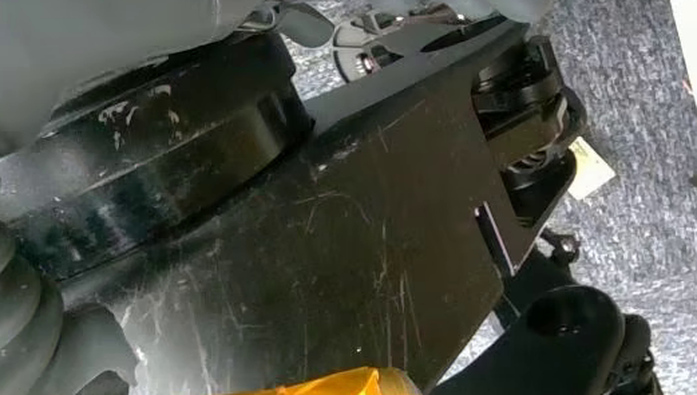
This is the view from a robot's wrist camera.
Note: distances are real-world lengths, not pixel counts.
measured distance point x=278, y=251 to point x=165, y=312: 33 millimetres.
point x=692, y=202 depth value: 659 millimetres.
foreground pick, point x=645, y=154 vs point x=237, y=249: Point x=237, y=249.
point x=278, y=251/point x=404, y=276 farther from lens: Point x=404, y=276.
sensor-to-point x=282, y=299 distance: 167 millimetres.
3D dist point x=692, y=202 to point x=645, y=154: 86 millimetres.
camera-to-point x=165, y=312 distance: 150 millimetres.
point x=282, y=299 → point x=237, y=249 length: 20 millimetres.
